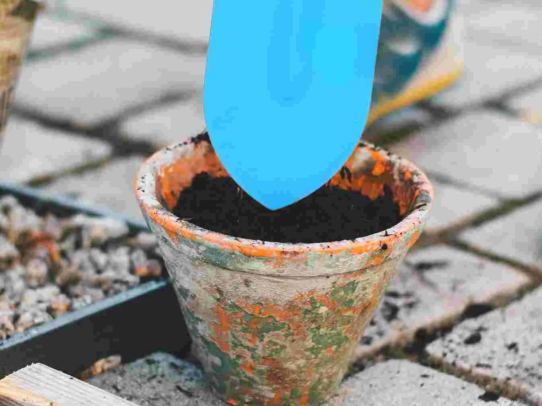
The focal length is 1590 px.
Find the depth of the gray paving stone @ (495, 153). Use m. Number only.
1.23
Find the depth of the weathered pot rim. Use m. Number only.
0.84
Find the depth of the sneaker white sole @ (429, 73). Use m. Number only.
1.26
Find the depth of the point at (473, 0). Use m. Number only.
1.58
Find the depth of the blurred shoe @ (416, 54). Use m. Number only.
1.22
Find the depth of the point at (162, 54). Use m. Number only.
1.41
